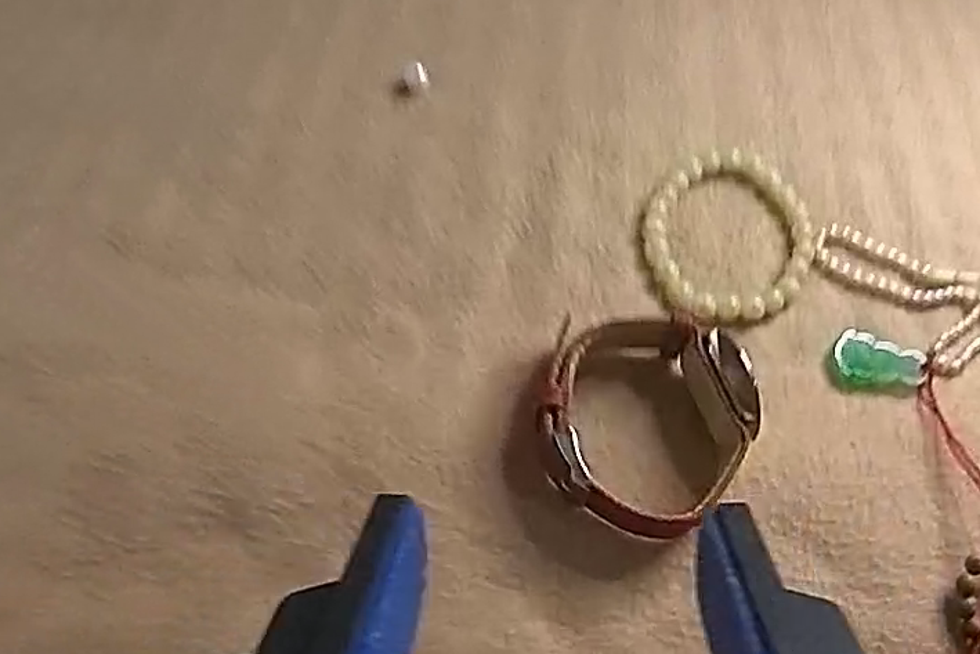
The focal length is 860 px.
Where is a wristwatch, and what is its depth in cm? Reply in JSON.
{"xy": [705, 354], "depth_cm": 22.5}
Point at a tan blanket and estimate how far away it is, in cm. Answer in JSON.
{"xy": [107, 274], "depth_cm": 23.5}
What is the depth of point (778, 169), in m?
0.284
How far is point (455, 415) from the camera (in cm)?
22.8
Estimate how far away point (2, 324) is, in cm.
22.3
